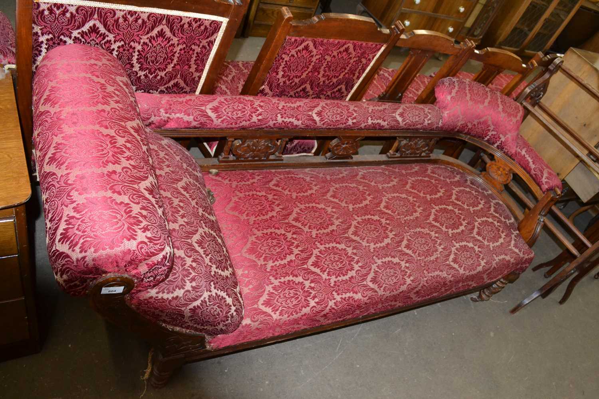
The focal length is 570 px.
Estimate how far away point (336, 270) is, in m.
1.91
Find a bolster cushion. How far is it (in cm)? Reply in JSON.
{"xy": [96, 173], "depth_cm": 136.8}
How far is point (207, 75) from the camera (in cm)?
205.2
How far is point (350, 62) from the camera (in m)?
2.27
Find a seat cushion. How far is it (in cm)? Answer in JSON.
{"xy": [358, 240], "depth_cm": 202.7}
